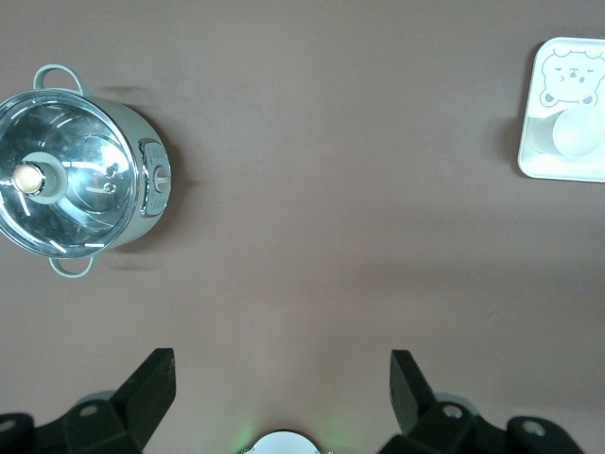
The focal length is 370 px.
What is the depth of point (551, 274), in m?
0.656
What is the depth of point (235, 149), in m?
0.639
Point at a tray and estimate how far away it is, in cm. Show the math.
Pixel: (529, 142)
Edge pixels: (561, 37), (561, 180)
Span in the image = 180 − 37 = 143 px
Real span ≈ 22.6 cm
Distance from the camera = focal length × real span ÷ span in the image = 370 × 22.6 ÷ 143 = 58.5 cm
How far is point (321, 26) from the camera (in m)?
0.598
